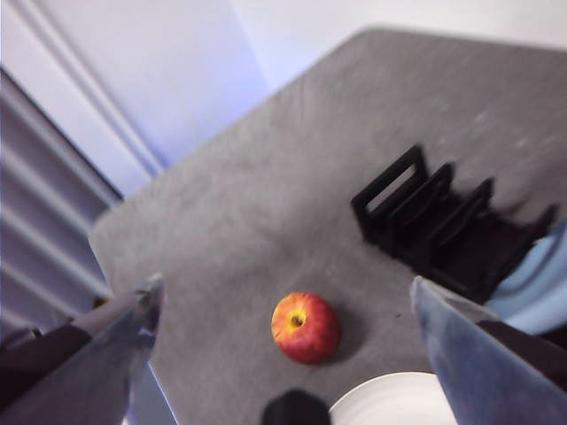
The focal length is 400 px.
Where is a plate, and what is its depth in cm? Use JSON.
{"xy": [408, 397], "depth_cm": 36.6}
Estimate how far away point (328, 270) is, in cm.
51.0
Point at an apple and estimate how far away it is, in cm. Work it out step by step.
Position in the image: (306, 329)
Edges: (305, 292), (305, 362)
Size in pixels = 362 - 292 = 70 px
Real size: about 6.9 cm
Depth = focal length * real size / size in pixels = 400 * 6.9 / 70 = 39.4 cm
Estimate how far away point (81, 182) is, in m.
1.297
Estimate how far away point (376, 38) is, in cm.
88.0
